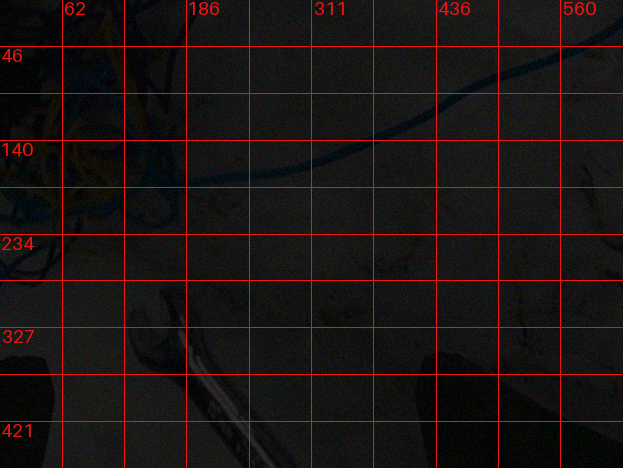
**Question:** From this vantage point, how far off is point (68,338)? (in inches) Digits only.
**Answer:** 9.8

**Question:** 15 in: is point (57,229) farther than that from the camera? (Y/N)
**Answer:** N

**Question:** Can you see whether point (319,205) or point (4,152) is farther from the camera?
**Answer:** point (4,152)

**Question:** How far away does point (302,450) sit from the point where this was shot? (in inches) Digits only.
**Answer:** 8.0

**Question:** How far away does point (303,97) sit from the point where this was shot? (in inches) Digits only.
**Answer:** 7.9

